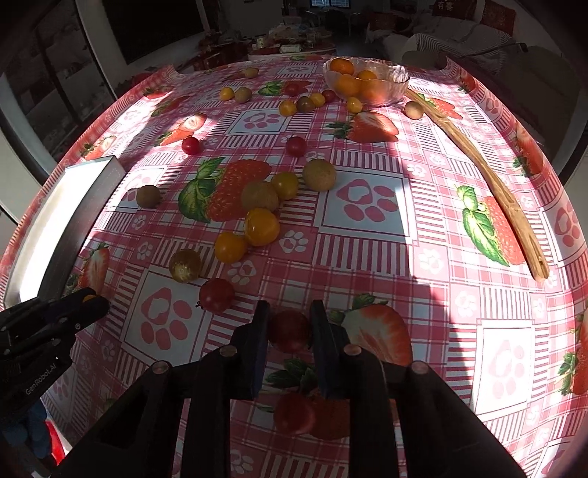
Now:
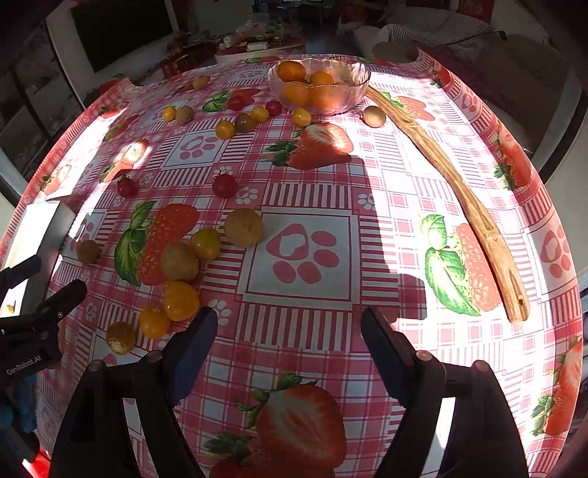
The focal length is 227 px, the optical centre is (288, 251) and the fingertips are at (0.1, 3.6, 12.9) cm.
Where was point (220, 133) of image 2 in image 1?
[283, 110]
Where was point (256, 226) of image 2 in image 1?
[332, 173]
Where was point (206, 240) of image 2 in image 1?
[286, 182]
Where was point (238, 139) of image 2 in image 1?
[300, 117]
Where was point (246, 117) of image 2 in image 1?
[307, 99]
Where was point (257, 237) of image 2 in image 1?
[331, 183]
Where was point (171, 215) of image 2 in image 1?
[242, 167]
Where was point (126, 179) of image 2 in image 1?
[193, 138]
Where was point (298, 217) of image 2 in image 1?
[361, 175]
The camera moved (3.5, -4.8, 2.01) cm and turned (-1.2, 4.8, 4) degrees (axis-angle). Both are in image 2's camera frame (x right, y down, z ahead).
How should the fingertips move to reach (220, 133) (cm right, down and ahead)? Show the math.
In image 1: (283, 110)
Lens distortion: too large to triangulate
Estimated depth ≈ 20.9 cm
Right of the camera ≈ -7.2 cm
Down from the camera ≈ -12.5 cm
Offset = (right, down, depth) - fingertips = (-7.2, -12.5, 20.9) - (0.1, 3.6, 12.9) = (-7.3, -16.1, 8.0) cm
Is that point where the fingertips would close? no
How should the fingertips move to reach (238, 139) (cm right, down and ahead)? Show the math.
In image 1: (300, 117)
Lens distortion: too large to triangulate
Estimated depth ≈ 21.4 cm
Right of the camera ≈ -5.2 cm
Down from the camera ≈ -11.8 cm
Offset = (right, down, depth) - fingertips = (-5.2, -11.8, 21.4) - (0.1, 3.6, 12.9) = (-5.3, -15.4, 8.5) cm
Is that point where the fingertips would close? no
